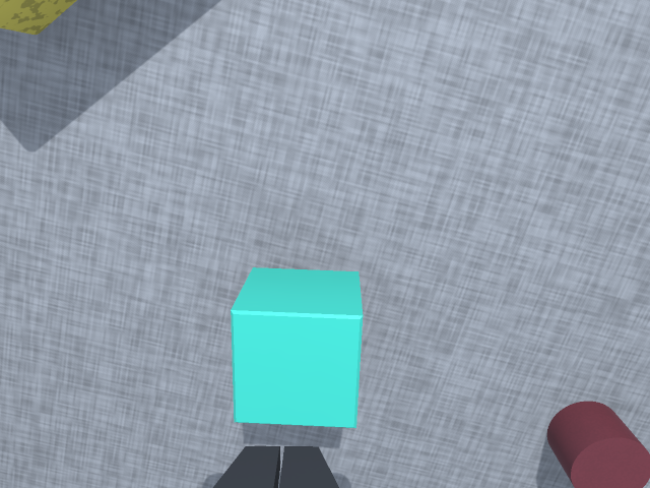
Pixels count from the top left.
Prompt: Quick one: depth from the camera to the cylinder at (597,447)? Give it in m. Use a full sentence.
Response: The range from the camera to the cylinder at (597,447) is 0.169 meters.

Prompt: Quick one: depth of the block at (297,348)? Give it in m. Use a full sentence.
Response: The range from the camera to the block at (297,348) is 0.142 meters.

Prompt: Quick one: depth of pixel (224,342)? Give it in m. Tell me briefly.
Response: The range from the camera to pixel (224,342) is 0.185 meters.

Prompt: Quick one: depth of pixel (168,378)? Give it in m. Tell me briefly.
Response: The range from the camera to pixel (168,378) is 0.191 meters.

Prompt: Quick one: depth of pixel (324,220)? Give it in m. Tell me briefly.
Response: The range from the camera to pixel (324,220) is 0.170 meters.

